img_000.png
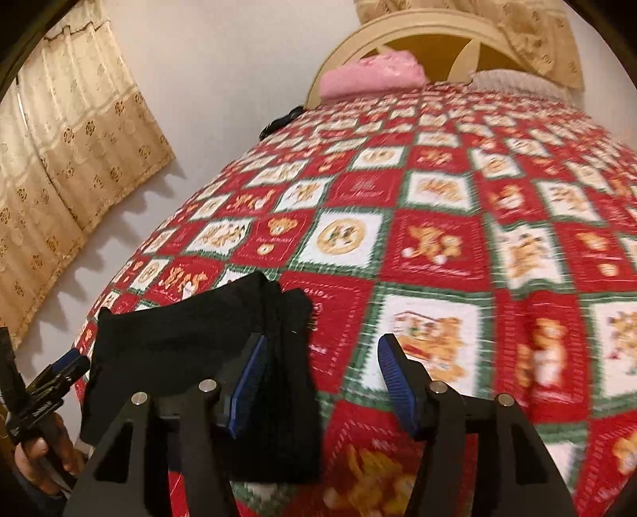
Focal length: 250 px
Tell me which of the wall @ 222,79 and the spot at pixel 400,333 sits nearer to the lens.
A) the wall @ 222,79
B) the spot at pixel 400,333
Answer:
B
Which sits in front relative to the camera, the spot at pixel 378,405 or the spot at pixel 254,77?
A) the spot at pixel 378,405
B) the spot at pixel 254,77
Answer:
A
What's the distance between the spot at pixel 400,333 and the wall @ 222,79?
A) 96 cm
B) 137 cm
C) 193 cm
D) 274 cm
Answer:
C
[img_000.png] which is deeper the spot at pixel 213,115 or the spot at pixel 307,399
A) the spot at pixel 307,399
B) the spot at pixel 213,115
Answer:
B
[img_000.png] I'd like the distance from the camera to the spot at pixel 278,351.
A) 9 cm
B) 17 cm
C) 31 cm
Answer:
B
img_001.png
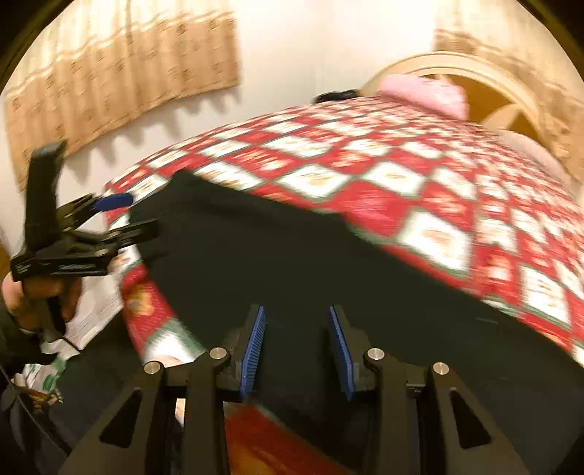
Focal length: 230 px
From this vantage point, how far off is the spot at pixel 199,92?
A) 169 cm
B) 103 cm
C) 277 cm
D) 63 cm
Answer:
B
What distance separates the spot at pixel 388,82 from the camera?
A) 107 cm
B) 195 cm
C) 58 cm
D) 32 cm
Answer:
A
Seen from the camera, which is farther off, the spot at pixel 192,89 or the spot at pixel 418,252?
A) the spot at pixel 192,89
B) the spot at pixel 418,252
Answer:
A
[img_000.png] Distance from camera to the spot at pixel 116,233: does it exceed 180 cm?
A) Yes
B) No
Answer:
B
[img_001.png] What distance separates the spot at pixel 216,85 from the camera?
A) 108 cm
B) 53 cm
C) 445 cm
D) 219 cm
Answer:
A
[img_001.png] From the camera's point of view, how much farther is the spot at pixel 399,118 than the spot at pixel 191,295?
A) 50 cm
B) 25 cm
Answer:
A
